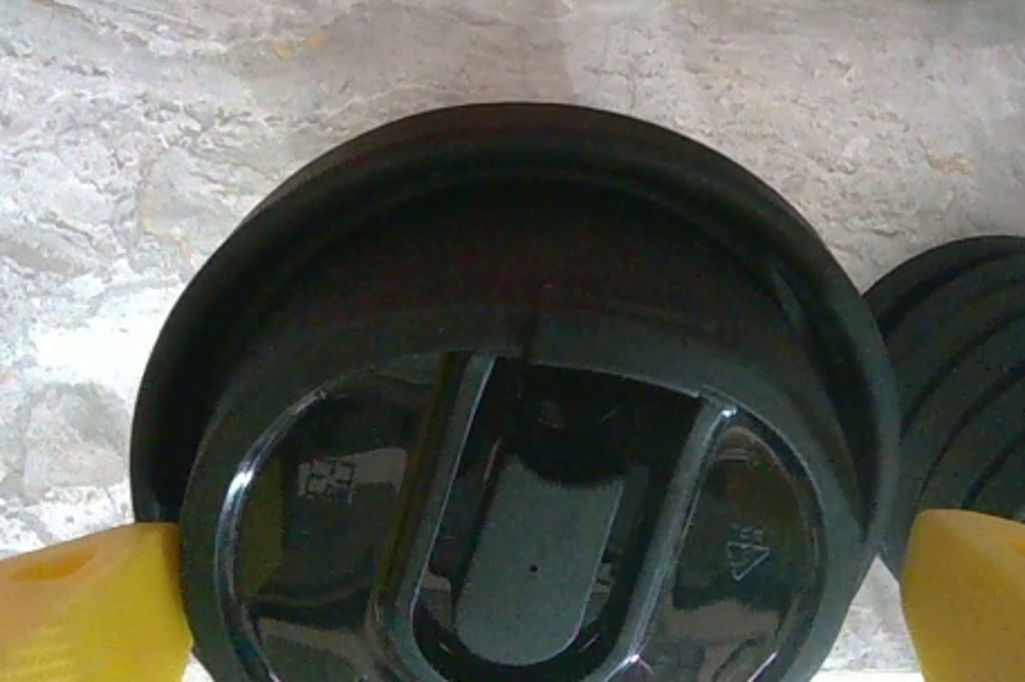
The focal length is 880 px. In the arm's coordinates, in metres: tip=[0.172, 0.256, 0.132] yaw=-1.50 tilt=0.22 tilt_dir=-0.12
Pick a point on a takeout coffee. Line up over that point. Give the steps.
Takeout coffee: at (516, 476)
Where the gripper would land: (551, 561)
Error right in the picture ≈ -0.004 m
Error up in the picture ≈ 0.014 m
Picture right, in the arm's axes = (cos(yaw), sin(yaw)) = (cos(-1.50), sin(-1.50)) = (0.071, -0.997)
Picture up, in the arm's axes = (-sin(yaw), cos(yaw)) = (0.997, 0.071)
Move = error right · picture right + error up · picture up = -0.004 · (0.071, -0.997) + 0.014 · (0.997, 0.071) = (0.014, 0.005) m
Target = tip + move = (0.172, 0.256) + (0.014, 0.005) = (0.186, 0.261) m
Length of the move = √(0.014² + 0.005²) = 0.015 m
Lined up before the move (within 0.02 m)? 0.015 < 0.02, so yes
